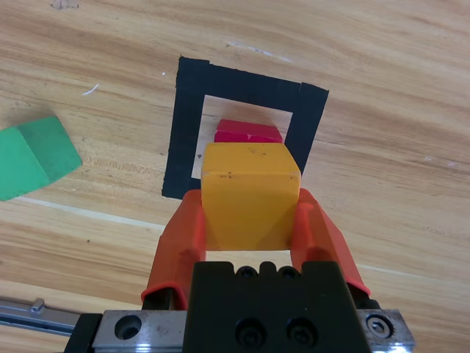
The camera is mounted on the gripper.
(1) To make space for a caption beside the yellow cube at (250, 180), away from the green cube at (38, 152), should the image be padded on the right or left edge?
Solution: right
(2) Suppose someone rolled the yellow cube at (250, 180) directly at the green cube at (38, 152). Would it head toward the right or left of the photo?
Solution: left
(3) Is the sign of range_to(the yellow cube at (250, 180)) minus range_to(the green cube at (38, 152)) positive or negative?
Solution: negative
